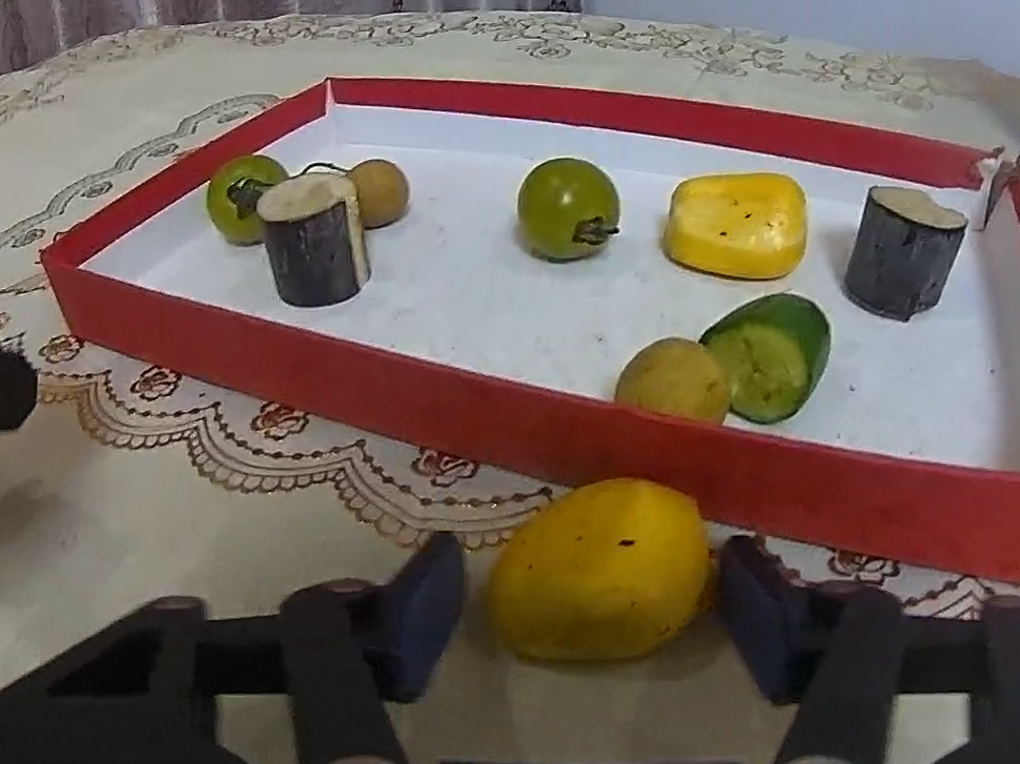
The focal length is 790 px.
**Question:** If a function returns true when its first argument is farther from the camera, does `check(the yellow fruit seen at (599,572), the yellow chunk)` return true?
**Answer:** No.

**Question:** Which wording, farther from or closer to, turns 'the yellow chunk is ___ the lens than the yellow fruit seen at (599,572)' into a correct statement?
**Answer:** Farther from.

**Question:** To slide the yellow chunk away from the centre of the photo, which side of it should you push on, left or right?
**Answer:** Left.

